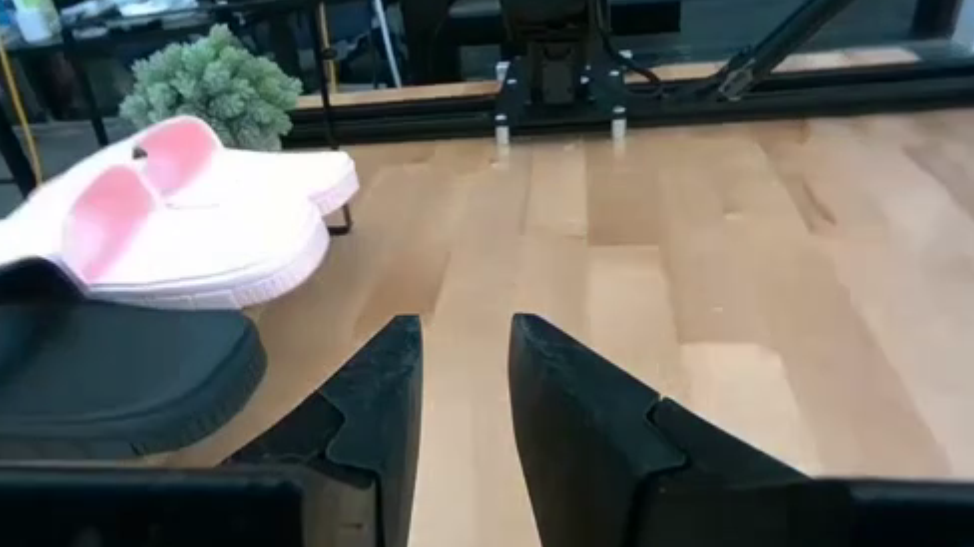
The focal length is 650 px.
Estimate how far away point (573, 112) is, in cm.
60.3
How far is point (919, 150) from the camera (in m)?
0.49
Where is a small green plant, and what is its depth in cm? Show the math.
Pixel: (206, 78)
Edges: (134, 68), (297, 100)
Apparent size = √((297 - 134)² + (100 - 68)²) = 166 px
Physical size ≈ 14.0 cm
Distance from the camera = focal length × physical size / apparent size = 650 × 14.0 / 166 = 54.8 cm
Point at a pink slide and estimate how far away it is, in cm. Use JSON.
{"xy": [206, 256], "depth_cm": 37.4}
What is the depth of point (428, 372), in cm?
36.0
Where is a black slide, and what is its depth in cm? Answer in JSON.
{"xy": [24, 374], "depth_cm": 29.4}
